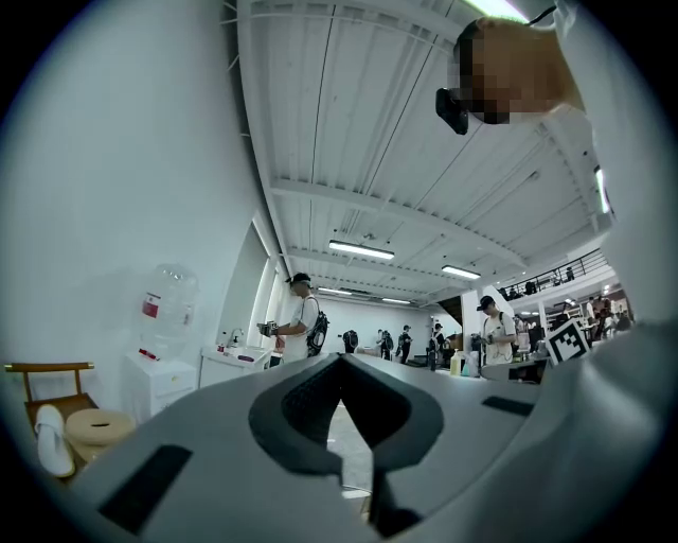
How far off is the spot at [327, 177] from whoever took this picture in centimetres?
Answer:
189 cm
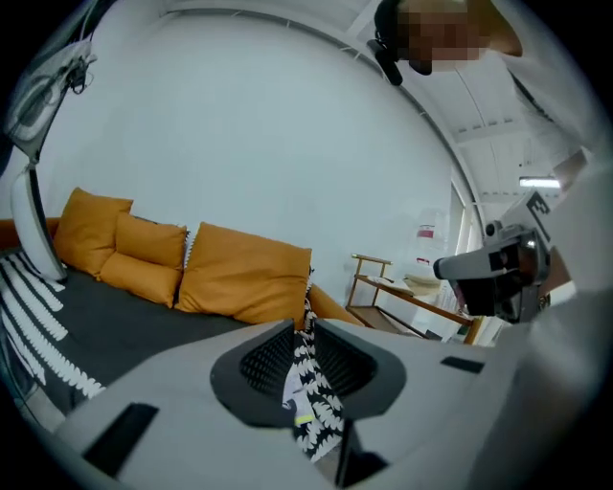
How far off is the spot at [292, 288] from whoever took this picture in centimetres?
Answer:
59 cm
